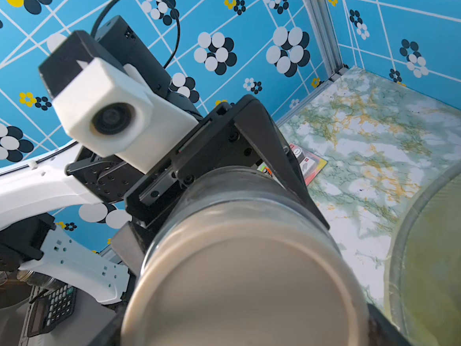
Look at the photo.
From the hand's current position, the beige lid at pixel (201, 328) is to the left.
